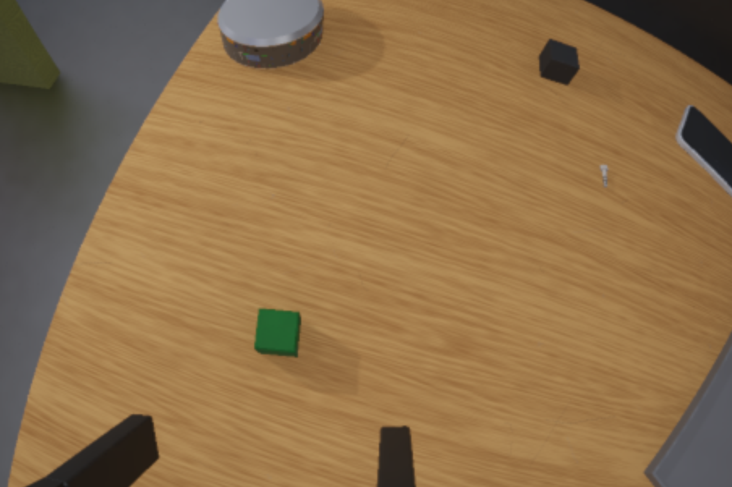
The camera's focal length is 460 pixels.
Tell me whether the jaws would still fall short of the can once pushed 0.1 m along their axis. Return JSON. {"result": true}
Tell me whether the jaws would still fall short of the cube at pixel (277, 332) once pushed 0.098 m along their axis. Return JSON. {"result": true}
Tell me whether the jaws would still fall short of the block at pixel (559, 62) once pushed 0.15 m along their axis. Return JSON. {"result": true}
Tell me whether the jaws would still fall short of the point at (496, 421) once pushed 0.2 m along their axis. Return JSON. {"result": false}
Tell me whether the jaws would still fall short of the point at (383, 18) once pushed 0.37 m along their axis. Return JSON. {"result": false}
